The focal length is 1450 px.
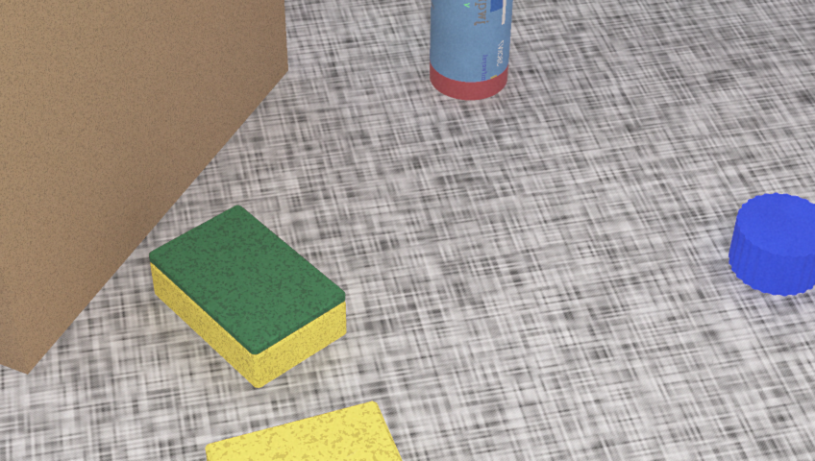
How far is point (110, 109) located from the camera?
77.6 centimetres

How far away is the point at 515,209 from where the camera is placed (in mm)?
876

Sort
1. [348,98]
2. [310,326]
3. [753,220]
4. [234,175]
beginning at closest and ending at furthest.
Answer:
[310,326]
[753,220]
[234,175]
[348,98]

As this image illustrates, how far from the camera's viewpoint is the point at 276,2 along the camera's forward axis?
93.0 centimetres

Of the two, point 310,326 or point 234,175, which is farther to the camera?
point 234,175

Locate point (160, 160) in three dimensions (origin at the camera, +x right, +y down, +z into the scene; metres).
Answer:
(-0.144, -0.041, 0.845)

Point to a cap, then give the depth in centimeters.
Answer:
(775, 244), 81.1 centimeters

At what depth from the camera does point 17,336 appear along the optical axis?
2.481ft

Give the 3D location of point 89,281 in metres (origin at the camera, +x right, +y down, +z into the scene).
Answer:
(-0.177, 0.029, 0.809)

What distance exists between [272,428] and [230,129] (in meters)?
0.268

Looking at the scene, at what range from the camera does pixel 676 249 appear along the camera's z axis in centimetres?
85.2

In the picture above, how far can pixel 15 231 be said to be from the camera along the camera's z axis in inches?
28.56

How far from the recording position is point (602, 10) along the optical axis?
3.392 feet

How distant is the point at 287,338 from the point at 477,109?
0.836 feet

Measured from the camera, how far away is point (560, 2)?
1041mm

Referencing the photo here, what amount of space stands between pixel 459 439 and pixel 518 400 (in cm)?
4.1

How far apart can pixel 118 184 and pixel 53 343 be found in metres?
0.094

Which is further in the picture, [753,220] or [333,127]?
[333,127]
